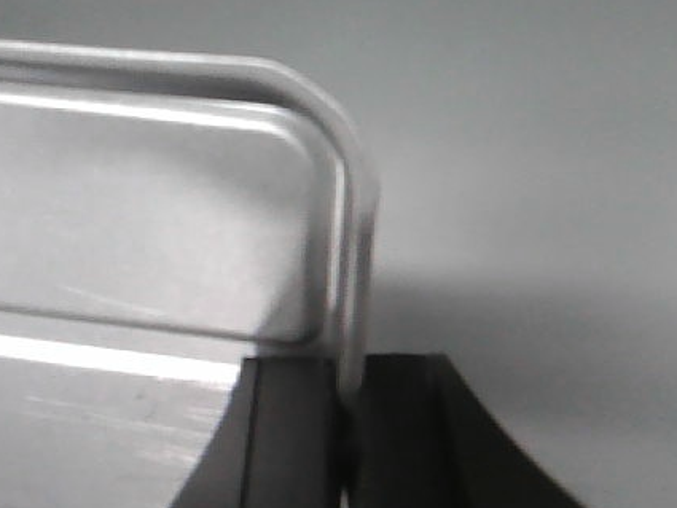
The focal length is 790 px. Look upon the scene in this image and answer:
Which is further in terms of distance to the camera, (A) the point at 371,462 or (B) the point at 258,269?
(B) the point at 258,269

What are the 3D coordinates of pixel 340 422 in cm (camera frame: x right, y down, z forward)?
(0.0, 2.2, 10.3)

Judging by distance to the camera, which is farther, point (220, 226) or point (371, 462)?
point (220, 226)

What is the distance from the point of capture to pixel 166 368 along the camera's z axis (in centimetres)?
14.7

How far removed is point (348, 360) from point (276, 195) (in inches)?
1.25

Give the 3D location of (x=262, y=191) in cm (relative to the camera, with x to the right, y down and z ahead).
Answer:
(-1.3, -1.0, 13.1)

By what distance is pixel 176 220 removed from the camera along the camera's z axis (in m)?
0.14

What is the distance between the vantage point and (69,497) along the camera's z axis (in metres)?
0.16

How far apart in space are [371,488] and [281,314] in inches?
1.89

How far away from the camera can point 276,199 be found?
13.0 centimetres

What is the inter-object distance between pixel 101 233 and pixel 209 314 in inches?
1.00

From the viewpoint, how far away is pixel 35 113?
0.432 feet

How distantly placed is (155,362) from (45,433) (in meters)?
0.03

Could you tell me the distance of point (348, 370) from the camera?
11.1cm

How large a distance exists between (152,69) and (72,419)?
2.75 inches

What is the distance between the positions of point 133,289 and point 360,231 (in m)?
0.05

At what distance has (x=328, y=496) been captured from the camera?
3.27 inches

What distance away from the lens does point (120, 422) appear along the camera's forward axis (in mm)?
152

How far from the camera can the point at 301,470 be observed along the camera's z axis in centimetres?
8.8

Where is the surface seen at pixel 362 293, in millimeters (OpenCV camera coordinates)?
(4, 6, 124)

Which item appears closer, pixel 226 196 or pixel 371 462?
pixel 371 462
